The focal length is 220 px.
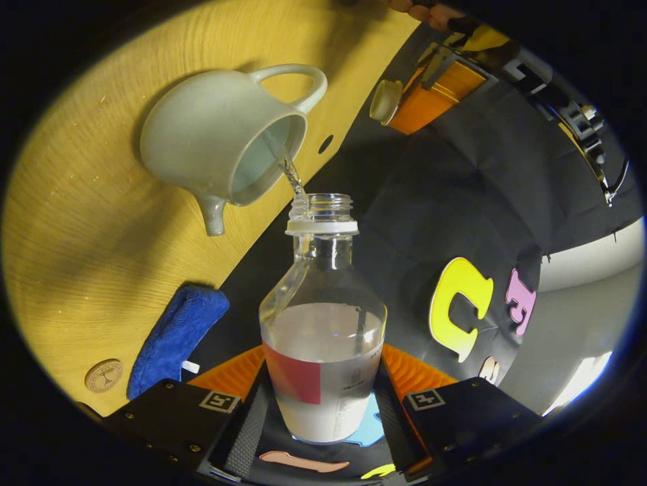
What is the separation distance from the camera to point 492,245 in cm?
59.5

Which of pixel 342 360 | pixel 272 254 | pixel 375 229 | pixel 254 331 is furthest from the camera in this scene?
pixel 375 229

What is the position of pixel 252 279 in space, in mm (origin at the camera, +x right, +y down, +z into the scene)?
(-153, 87, 435)

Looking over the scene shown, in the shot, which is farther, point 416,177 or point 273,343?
point 416,177

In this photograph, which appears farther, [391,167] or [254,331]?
[391,167]

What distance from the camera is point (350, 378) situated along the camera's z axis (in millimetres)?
72

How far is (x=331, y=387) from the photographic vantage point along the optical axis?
7.0cm

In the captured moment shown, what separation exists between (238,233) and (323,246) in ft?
1.06

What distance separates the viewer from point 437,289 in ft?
1.58

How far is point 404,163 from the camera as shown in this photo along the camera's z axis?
1.842 ft

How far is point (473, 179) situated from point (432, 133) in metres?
0.22

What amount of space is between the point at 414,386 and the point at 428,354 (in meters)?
0.54

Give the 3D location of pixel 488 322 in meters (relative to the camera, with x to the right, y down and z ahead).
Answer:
(0.594, 0.316, 0.547)

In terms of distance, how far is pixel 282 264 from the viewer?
0.46 metres

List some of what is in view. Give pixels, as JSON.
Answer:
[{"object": "pale grey teapot", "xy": [205, 142]}, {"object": "clear water bottle", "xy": [323, 337]}, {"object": "round wooden coaster", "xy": [104, 375]}, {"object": "cloth", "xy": [178, 331]}]

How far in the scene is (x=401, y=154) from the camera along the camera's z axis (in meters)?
0.56

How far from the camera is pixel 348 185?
0.57 metres

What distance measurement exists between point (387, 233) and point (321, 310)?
0.48 metres
